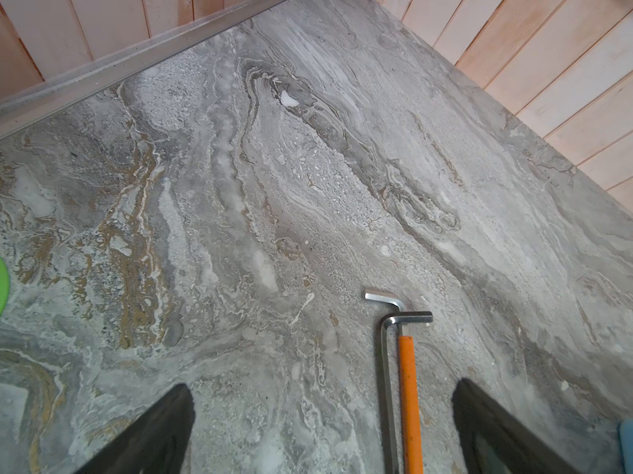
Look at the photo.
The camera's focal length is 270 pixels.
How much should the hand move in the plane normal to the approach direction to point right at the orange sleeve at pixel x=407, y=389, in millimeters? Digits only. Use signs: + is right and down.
(+65, +93)

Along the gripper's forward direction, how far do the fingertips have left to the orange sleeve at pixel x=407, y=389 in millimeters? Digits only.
71

